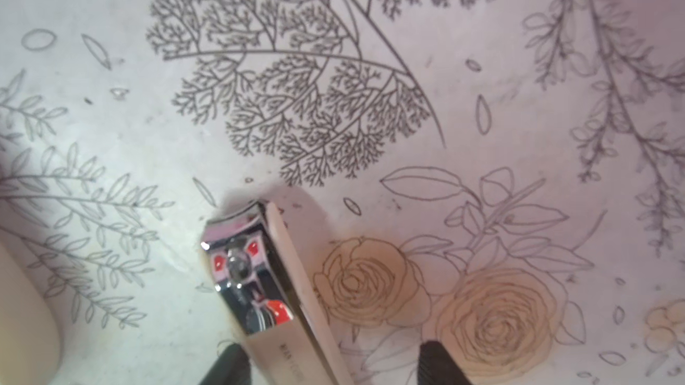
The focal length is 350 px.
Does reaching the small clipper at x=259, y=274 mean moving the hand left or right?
Left
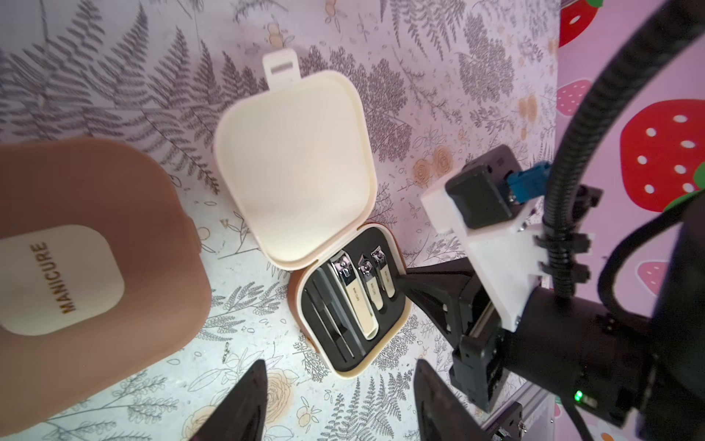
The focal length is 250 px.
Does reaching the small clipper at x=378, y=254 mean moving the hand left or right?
Right
